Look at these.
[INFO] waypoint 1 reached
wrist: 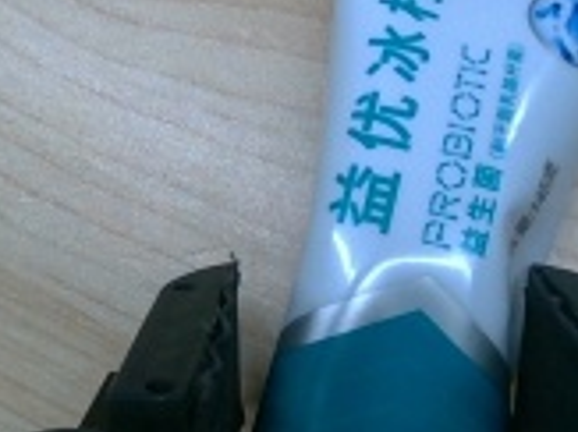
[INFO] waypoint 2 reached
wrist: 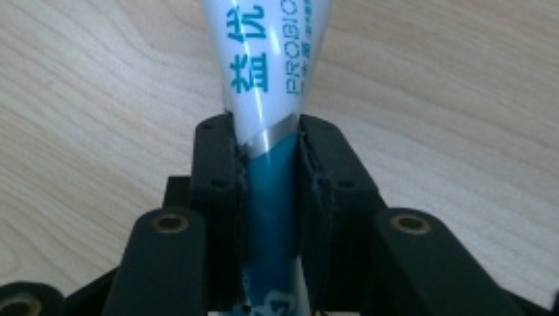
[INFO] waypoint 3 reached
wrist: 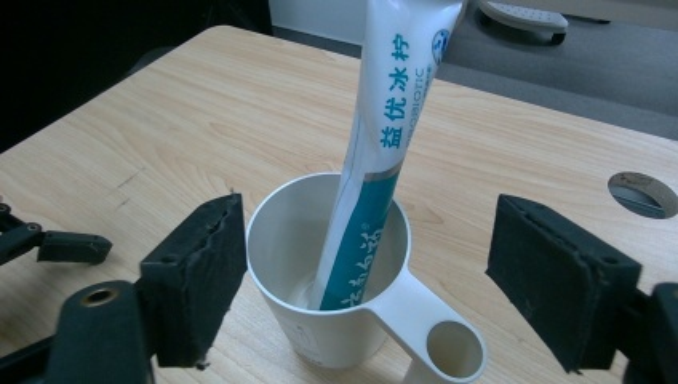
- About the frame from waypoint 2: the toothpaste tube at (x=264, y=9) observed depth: 8.9 cm
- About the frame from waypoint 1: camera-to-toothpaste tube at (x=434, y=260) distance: 9.3 cm
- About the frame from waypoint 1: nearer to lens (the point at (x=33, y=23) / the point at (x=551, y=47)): the point at (x=551, y=47)
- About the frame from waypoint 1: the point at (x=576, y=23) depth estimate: 10.5 cm
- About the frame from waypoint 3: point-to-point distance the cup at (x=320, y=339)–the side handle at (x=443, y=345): 5.5 cm
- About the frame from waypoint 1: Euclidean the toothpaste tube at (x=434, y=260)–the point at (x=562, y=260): 3.0 cm
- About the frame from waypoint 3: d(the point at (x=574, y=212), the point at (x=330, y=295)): 22.3 cm
